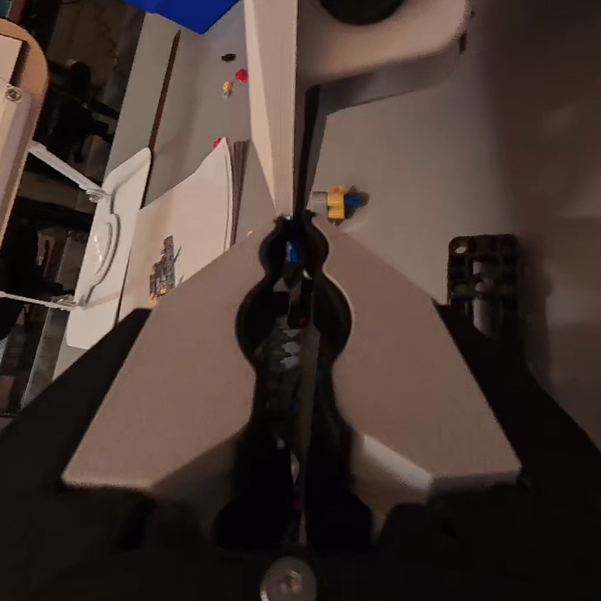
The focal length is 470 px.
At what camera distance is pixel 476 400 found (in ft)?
0.25

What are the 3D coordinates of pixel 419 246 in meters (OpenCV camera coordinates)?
(0.052, -0.025, 0.199)

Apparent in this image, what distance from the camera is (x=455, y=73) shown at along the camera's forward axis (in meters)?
0.20

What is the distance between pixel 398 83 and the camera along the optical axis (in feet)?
0.49

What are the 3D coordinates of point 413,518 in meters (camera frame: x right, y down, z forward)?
(0.015, 0.027, 0.062)

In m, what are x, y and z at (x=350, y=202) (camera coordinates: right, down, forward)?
(0.026, -0.051, 0.228)

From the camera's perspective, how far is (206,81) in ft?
1.39

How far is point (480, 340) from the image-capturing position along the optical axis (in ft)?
0.29

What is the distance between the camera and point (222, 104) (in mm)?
386

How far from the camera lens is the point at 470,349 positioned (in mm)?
86

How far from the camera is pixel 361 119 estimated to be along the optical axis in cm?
24.3

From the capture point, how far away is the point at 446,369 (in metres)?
0.08
